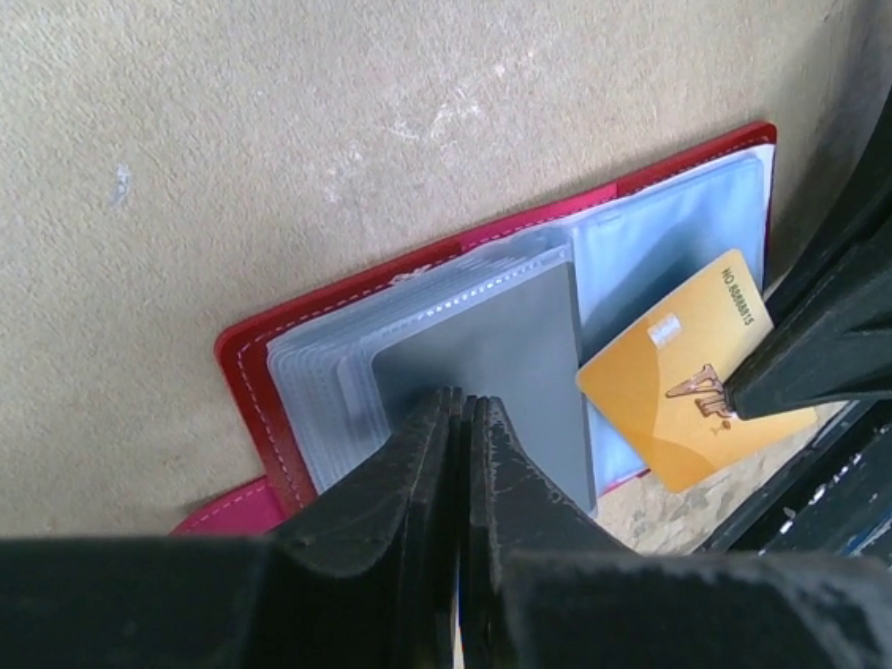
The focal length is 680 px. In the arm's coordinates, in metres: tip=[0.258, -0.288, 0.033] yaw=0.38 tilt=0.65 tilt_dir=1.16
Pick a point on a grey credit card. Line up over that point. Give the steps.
Grey credit card: pixel (497, 351)
Where the gripper would land: (421, 357)
Gap right in the picture ≈ 0.013 m
Gap up in the picture ≈ 0.005 m
Picture right, in the arm's axes = (cos(yaw), sin(yaw)) = (cos(0.38), sin(0.38)) = (0.929, 0.371)
Picture up, in the arm's axes = (-sin(yaw), cos(yaw)) = (-0.371, 0.929)
Move = gap right × picture right + gap up × picture up = 0.013 × (0.929, 0.371) + 0.005 × (-0.371, 0.929) = (0.010, 0.009) m
Goal = tip + move = (0.258, -0.288) + (0.010, 0.009) = (0.268, -0.279) m
Distance to move = √(0.010² + 0.009²) = 0.013 m
Already lined up (within 0.02 m)? 0.013 < 0.02, so yes
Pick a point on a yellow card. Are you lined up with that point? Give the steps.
Yellow card: pixel (655, 375)
Where the gripper would land: (421, 357)
Gap right in the picture ≈ 0.064 m
Gap up in the picture ≈ -0.016 m
Picture right, in the arm's axes = (cos(yaw), sin(yaw)) = (cos(0.38), sin(0.38)) = (0.929, 0.371)
Picture up, in the arm's axes = (-sin(yaw), cos(yaw)) = (-0.371, 0.929)
Move = gap right × picture right + gap up × picture up = 0.064 × (0.929, 0.371) + (-0.016) × (-0.371, 0.929) = (0.065, 0.009) m
Goal = tip + move = (0.258, -0.288) + (0.065, 0.009) = (0.323, -0.279) m
Distance to move = √(0.065² + 0.009²) = 0.066 m
Lined up (within 0.02 m)? 0.066 ≥ 0.02, so no
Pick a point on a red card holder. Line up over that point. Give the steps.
Red card holder: pixel (241, 345)
Where the gripper would land: (421, 357)
Gap right in the picture ≈ -0.041 m
Gap up in the picture ≈ 0.014 m
Picture right, in the arm's axes = (cos(yaw), sin(yaw)) = (cos(0.38), sin(0.38)) = (0.929, 0.371)
Picture up, in the arm's axes = (-sin(yaw), cos(yaw)) = (-0.371, 0.929)
Move = gap right × picture right + gap up × picture up = -0.041 × (0.929, 0.371) + 0.014 × (-0.371, 0.929) = (-0.043, -0.002) m
Goal = tip + move = (0.258, -0.288) + (-0.043, -0.002) = (0.215, -0.290) m
Distance to move = √((-0.043)² + (-0.002)²) = 0.043 m
Already lined up (within 0.02 m)? 0.043 ≥ 0.02, so no
